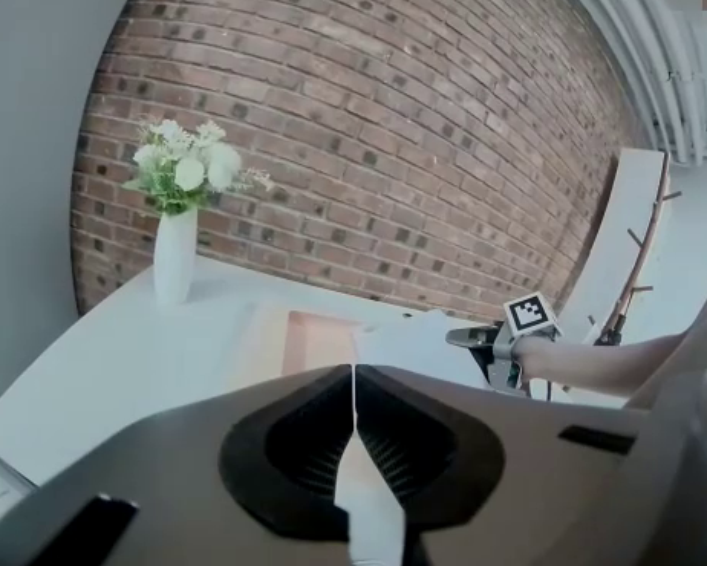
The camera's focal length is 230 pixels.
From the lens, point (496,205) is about 0.741 metres away.
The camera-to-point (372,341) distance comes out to 0.495 metres.
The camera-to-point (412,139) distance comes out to 0.580 metres.
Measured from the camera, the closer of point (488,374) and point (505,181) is point (488,374).
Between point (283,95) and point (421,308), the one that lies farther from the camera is point (421,308).
